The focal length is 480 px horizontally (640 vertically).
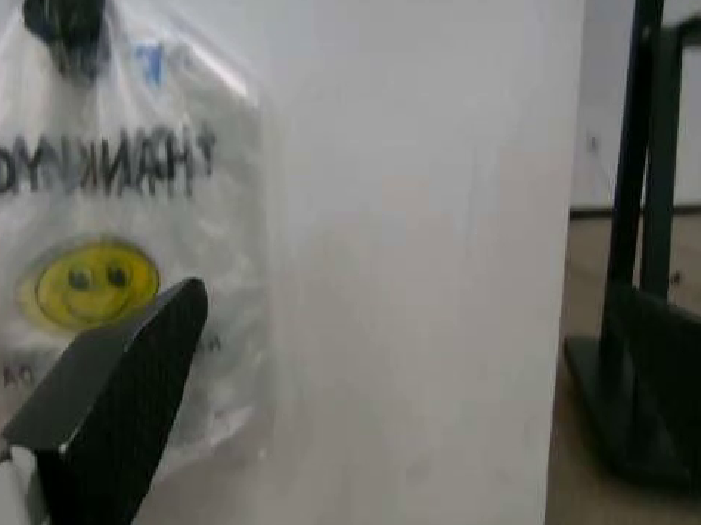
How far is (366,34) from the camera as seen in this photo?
0.488 metres

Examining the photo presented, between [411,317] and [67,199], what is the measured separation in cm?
35.6

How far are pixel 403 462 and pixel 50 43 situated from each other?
48.4cm

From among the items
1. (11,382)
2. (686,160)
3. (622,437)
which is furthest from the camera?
(686,160)

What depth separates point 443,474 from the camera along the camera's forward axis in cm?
58.0

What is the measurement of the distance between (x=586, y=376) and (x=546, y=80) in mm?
633

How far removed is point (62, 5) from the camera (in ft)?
1.372

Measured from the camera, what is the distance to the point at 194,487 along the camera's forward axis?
532 millimetres

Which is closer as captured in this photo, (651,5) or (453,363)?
(453,363)

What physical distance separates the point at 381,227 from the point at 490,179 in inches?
5.05

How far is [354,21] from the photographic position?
19.09 inches

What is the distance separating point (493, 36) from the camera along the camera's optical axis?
506 mm

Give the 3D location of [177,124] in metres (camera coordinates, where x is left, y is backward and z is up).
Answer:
(0.164, -0.458, 0.098)

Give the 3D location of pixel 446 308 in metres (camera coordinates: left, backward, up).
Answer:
(-0.110, -0.546, -0.040)

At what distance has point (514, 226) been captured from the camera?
21.33 inches

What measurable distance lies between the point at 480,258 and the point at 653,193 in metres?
0.489

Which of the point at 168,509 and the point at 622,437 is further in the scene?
the point at 622,437

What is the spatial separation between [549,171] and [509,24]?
0.423ft

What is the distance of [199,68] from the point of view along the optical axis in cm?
45.8

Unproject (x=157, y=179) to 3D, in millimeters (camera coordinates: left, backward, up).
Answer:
(183, -457, 59)

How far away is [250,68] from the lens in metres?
0.478

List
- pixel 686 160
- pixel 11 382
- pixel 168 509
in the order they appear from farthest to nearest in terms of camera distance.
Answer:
1. pixel 686 160
2. pixel 168 509
3. pixel 11 382

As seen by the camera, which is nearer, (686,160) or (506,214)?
(506,214)
